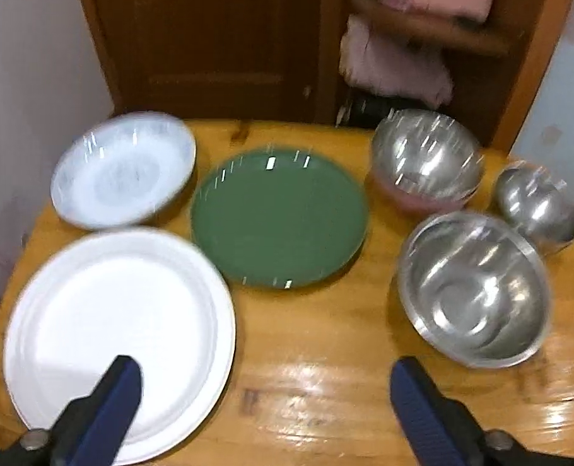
The photo places the green plate at 281,216 at a depth of 389 millimetres.
In the real scene, the big steel bowl at 472,288 and the green plate at 281,216 are separated by 203 millimetres, point to point.
In camera coordinates, the patterned plate at 122,168 has a depth of 435 millimetres.
From the look of it, the big steel bowl at 472,288 is 336 millimetres from the camera.
The point at 111,127 is at a depth of 450 millimetres.
From the look of it, the point at 222,328 is 307 millimetres from the camera.
